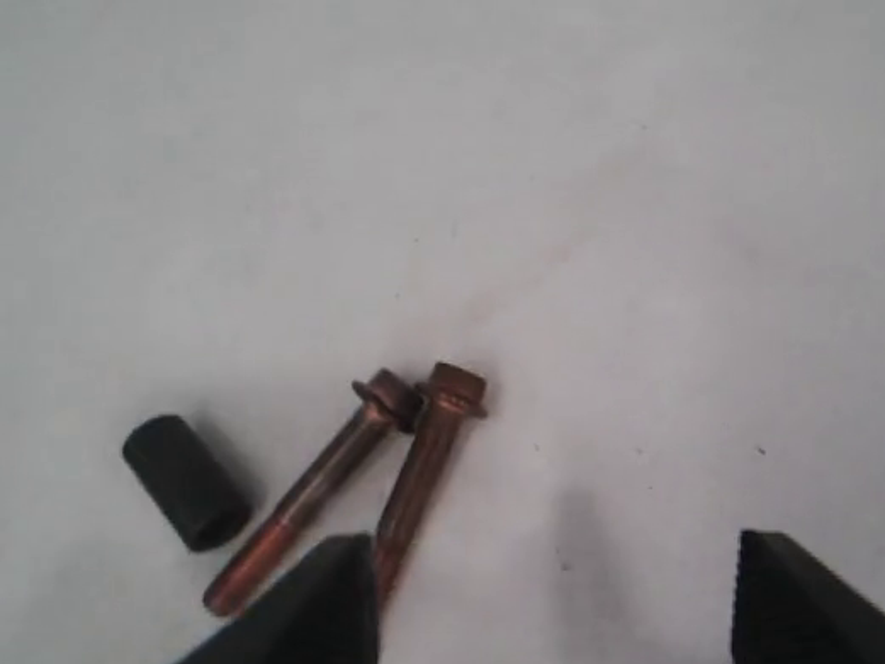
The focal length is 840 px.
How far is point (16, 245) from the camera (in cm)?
24.1
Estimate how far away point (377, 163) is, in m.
0.229
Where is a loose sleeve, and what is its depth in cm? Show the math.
Pixel: (187, 481)
Endpoints: (134, 429), (234, 535)
Size in pixels = sqrt((234 - 134)^2 + (535 - 429)^2) = 146 px
Real size: about 3.6 cm
Distance from the camera = focal length * real size / size in pixels = 840 * 3.6 / 146 = 20.7 cm
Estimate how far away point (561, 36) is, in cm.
23.0
